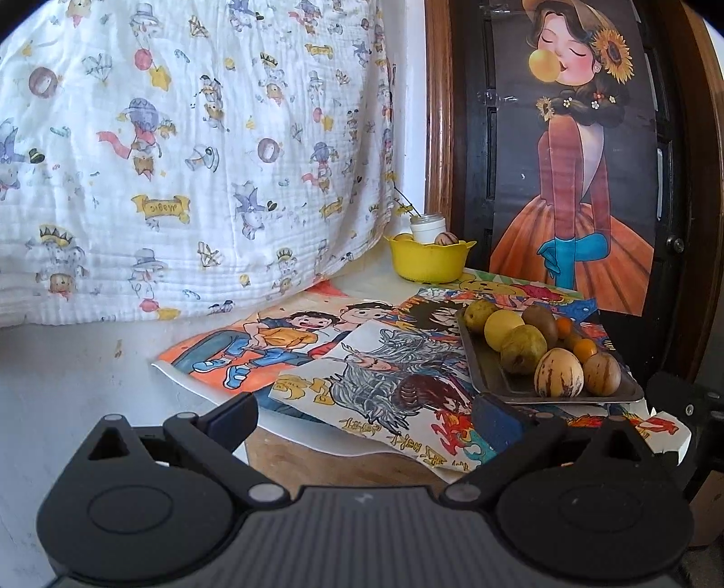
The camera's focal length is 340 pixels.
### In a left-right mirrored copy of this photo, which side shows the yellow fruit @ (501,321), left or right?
left

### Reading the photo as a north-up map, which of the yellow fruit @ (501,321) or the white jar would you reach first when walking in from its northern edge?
the white jar

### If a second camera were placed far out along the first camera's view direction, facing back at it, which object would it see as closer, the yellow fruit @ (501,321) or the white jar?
the white jar

